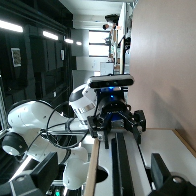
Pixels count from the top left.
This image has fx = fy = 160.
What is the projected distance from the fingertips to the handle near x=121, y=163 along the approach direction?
I'd say 4.9 cm.

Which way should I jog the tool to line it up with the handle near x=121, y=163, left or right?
Hmm, right.

